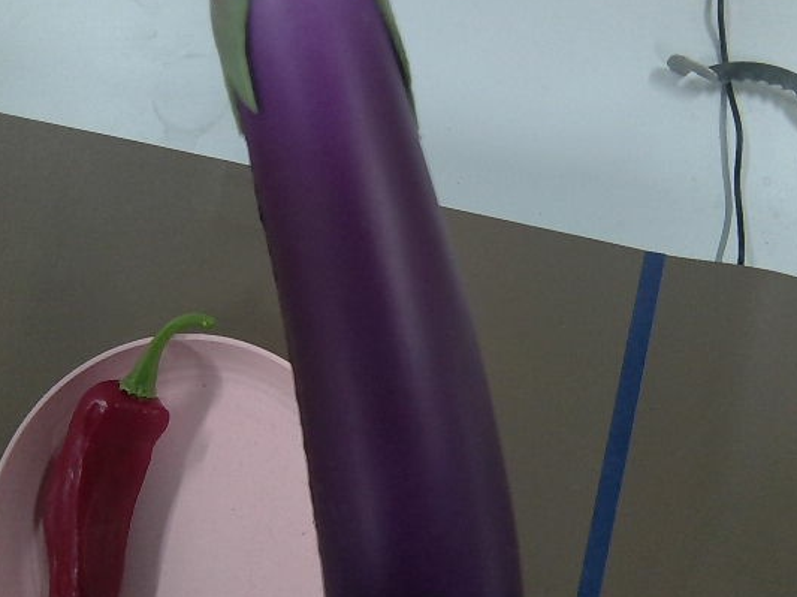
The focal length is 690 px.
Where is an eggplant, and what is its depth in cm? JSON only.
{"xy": [401, 442], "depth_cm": 10.0}
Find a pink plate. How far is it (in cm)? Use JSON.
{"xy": [222, 567], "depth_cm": 34.8}
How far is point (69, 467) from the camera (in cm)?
32.2
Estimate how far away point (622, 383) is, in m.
0.344
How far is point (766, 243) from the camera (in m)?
0.437
